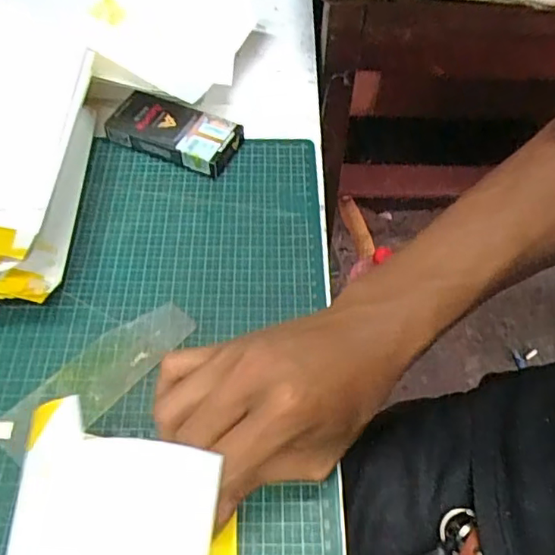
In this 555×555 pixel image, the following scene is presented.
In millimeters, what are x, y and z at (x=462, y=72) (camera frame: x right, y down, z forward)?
(162, -179, 504)

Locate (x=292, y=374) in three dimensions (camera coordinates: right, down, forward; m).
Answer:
(0.007, 0.044, 0.260)

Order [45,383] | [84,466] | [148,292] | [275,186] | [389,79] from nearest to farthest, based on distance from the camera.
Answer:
[84,466], [45,383], [148,292], [275,186], [389,79]

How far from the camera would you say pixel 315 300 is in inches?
14.77

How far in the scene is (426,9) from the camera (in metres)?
0.442

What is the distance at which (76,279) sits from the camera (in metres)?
0.379

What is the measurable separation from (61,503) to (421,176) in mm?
864

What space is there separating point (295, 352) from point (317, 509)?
8.8 centimetres

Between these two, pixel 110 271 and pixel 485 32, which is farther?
pixel 485 32

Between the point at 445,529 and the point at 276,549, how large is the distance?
0.455 ft

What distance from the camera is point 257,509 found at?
300 mm

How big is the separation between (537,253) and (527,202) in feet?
0.103

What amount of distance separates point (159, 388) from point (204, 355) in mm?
28

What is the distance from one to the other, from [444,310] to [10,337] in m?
0.260

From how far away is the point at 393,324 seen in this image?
1.001ft

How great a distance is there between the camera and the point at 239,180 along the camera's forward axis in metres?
0.435

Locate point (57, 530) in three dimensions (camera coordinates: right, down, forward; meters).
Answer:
(-0.086, 0.098, 0.224)

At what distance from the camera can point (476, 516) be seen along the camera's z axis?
1.190ft

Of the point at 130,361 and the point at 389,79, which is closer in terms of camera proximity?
the point at 130,361

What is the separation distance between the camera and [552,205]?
339 millimetres

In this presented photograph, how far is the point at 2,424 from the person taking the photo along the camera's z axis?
0.326m

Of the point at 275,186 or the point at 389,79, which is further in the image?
the point at 389,79

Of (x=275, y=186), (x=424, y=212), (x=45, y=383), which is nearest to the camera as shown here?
(x=45, y=383)
